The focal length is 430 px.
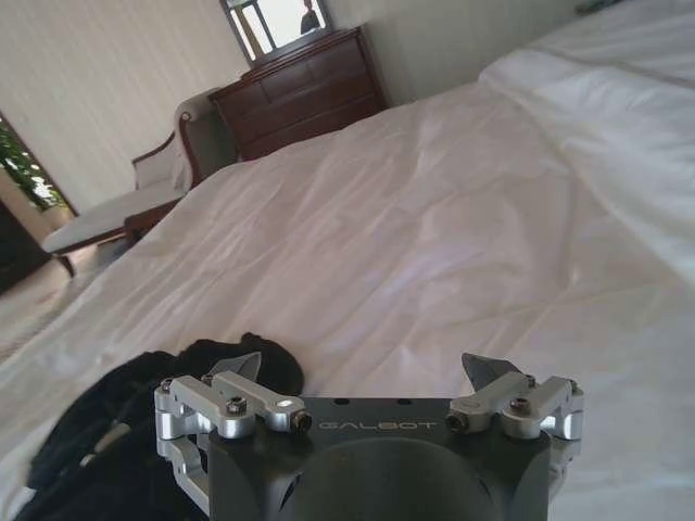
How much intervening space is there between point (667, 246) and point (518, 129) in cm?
48.5

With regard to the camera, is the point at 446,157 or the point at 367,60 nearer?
the point at 446,157

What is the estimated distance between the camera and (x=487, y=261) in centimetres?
52.5

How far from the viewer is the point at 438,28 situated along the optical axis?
118.28 inches

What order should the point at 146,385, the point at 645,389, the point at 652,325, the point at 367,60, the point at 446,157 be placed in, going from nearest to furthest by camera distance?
the point at 645,389
the point at 652,325
the point at 146,385
the point at 446,157
the point at 367,60

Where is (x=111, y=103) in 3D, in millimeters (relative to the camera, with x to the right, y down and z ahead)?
(-1969, -1369, 3598)

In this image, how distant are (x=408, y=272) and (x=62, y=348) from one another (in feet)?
2.174

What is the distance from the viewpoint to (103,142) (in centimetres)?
379.8

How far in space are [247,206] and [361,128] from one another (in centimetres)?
50.6

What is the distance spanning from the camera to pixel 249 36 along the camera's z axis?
10.349 ft

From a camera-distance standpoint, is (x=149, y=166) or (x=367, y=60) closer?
(x=367, y=60)

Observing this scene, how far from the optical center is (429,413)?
135mm

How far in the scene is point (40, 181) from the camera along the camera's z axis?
463.3cm

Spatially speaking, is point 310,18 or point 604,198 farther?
point 310,18

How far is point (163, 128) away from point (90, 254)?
4.855ft

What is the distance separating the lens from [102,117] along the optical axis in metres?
3.673

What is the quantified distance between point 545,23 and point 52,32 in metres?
3.728

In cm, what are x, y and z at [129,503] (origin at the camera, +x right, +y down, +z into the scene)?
(-17.4, 19.6, 34.5)

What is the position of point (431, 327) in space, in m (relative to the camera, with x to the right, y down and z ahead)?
(0.099, 0.070, 0.470)

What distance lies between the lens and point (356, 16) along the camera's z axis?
303.3cm

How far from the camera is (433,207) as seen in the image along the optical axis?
0.688 meters

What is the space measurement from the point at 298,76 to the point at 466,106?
2048 millimetres

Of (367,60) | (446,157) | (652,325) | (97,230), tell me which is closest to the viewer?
(652,325)
